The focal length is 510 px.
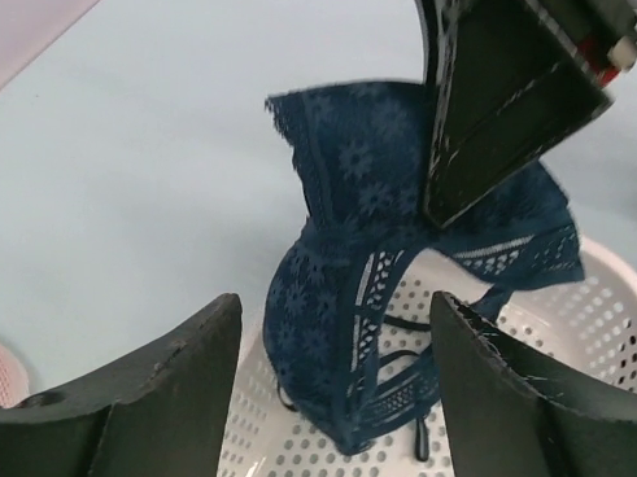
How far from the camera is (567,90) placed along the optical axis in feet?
0.585

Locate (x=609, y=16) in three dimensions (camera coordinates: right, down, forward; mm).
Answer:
(97, -74, 165)

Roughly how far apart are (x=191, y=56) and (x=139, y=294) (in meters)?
0.304

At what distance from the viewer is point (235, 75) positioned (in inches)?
22.46

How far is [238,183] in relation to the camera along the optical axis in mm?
492

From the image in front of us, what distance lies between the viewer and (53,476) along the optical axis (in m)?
0.056

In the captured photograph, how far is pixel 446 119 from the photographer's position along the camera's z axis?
0.191 metres

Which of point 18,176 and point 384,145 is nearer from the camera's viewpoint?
point 384,145

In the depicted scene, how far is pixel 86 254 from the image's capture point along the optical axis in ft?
1.527

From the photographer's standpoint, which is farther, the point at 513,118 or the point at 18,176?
the point at 18,176

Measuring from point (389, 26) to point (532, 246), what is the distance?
45.3cm

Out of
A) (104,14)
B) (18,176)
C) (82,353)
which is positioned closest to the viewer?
(82,353)

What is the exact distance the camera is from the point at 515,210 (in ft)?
0.690

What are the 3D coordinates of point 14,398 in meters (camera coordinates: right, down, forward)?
(-0.231, 0.122, 0.388)

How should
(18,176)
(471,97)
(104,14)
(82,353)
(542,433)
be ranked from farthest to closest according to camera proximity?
(104,14) > (18,176) > (82,353) > (471,97) > (542,433)

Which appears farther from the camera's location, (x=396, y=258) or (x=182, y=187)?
(x=182, y=187)

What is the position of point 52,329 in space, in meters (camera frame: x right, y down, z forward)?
(-0.224, 0.077, 0.430)

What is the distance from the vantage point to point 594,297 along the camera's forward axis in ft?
1.133

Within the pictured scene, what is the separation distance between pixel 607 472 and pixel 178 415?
0.235ft

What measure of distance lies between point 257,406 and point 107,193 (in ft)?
0.902

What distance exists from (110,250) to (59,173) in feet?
0.394

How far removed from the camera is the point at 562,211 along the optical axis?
8.31 inches
